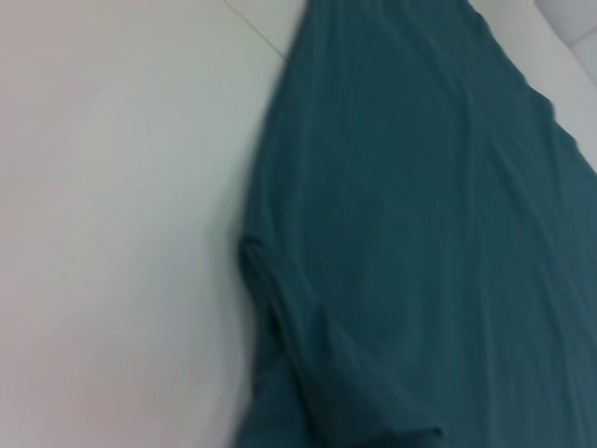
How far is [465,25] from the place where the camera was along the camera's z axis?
20.50 inches

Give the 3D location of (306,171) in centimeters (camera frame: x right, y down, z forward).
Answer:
(0.6, -2.6, 26.2)

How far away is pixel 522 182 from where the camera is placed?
1.530 feet

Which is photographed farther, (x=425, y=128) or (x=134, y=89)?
(x=425, y=128)

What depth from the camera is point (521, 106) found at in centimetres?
54.3

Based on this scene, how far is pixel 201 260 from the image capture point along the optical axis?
0.202 metres

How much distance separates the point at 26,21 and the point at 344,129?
0.537ft

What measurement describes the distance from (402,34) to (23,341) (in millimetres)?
344

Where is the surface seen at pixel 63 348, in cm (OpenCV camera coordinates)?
(-6.2, 3.3, 15.6)

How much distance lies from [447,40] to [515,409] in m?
0.299

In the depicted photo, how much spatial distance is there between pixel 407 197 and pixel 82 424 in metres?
0.222

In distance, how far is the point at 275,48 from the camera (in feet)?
0.954

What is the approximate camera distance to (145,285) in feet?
0.596

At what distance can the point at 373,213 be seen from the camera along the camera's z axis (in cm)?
29.3

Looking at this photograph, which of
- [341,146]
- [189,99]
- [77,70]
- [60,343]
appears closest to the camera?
[60,343]

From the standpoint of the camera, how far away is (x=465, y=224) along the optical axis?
366 millimetres

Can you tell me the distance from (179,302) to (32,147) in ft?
0.215

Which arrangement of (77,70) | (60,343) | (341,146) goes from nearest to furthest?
1. (60,343)
2. (77,70)
3. (341,146)

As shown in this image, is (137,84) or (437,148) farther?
(437,148)

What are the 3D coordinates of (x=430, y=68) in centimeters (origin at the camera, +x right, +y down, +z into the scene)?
(10.2, -11.9, 42.5)

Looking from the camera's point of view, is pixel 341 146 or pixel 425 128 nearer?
pixel 341 146

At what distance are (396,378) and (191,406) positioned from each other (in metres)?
0.108

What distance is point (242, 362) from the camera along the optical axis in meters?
0.197
